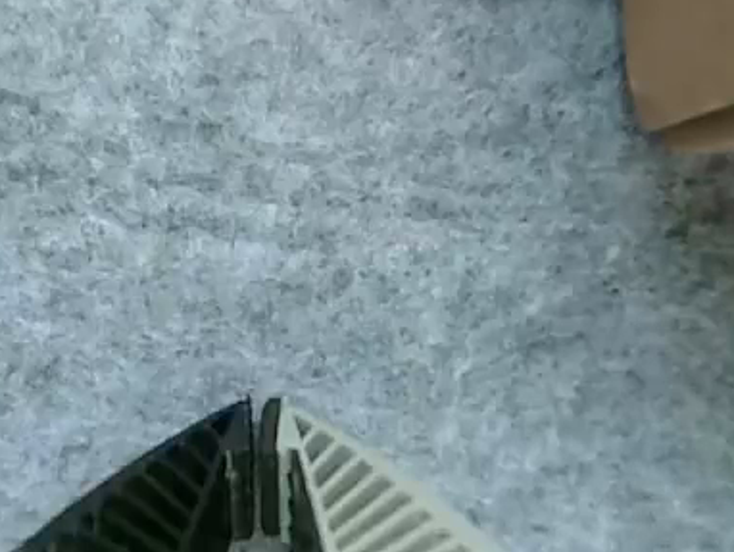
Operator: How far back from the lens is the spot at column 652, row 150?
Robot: 11.4 centimeters.
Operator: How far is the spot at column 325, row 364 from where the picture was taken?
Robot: 11.4 centimeters.
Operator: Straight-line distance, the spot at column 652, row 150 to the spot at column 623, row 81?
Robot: 0.9 centimeters.
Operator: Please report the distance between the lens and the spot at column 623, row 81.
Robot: 11.3 centimeters.
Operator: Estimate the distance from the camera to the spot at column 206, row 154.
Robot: 11.1 centimeters.
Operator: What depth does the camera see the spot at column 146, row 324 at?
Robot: 11.3 centimeters.
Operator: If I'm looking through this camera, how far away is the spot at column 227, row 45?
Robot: 11.0 centimeters.
